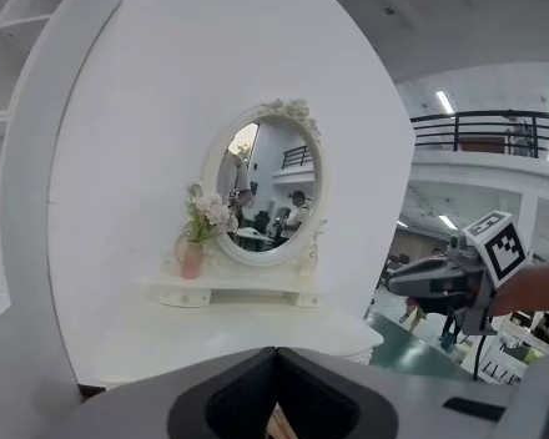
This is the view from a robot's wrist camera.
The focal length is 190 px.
In this picture, how far from the camera is the surface at (432, 141)?
=> Estimated at 315.2 cm.
By how much does the camera's distance to the surface at (386, 164) exceed its distance to the surface at (277, 232)?
=> Roughly 23.3 cm farther from the camera.
Find the distance between the surface at (144, 278) and the surface at (127, 311).
=> The distance is about 18.5 cm.
Could you estimate how far the surface at (301, 289) is from the camera?
=> Approximately 75.5 cm.
